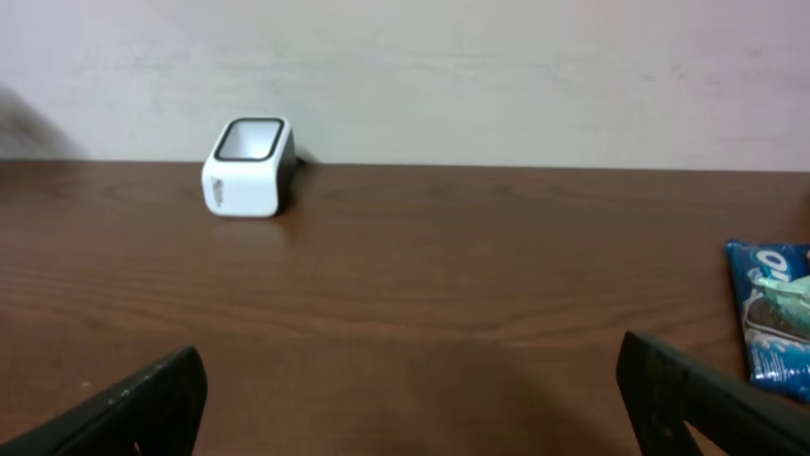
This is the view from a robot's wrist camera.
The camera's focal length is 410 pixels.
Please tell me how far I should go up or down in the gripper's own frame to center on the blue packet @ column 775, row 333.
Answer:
down 0.121 m
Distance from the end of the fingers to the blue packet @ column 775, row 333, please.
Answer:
0.338 m
